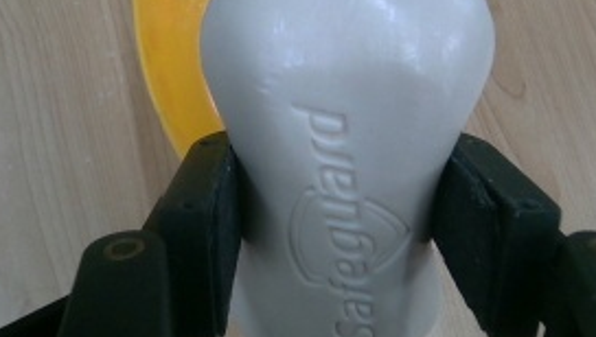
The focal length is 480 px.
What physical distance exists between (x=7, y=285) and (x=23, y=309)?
0.011 meters

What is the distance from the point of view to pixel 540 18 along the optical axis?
22.1 cm

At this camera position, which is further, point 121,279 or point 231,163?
point 231,163

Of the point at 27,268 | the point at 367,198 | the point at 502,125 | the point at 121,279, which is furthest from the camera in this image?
the point at 502,125

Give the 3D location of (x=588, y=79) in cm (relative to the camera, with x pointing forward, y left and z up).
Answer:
(22.1, -13.7, 4.2)

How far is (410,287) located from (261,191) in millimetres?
35

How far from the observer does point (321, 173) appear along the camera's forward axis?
8.4 centimetres

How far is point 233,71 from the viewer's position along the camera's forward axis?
0.080 meters

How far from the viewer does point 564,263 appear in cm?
6.9

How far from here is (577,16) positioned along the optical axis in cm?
22.4

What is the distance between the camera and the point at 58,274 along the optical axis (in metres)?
0.185

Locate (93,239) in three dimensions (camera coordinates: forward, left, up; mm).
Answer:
(188, 80, -28)

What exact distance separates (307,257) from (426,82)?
1.53 inches

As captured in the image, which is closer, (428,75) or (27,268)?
(428,75)

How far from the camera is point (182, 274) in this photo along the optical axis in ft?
0.239

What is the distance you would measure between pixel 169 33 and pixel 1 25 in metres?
0.087

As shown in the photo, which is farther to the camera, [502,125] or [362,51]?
[502,125]

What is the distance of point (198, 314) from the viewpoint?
0.074 meters

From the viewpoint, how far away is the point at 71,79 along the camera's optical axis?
0.631 ft

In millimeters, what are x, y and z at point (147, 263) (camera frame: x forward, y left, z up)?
(66, 20, -13)

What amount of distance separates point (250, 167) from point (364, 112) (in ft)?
0.077

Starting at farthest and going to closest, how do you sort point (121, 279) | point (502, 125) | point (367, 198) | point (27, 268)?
1. point (502, 125)
2. point (27, 268)
3. point (367, 198)
4. point (121, 279)

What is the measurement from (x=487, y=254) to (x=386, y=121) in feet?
0.088
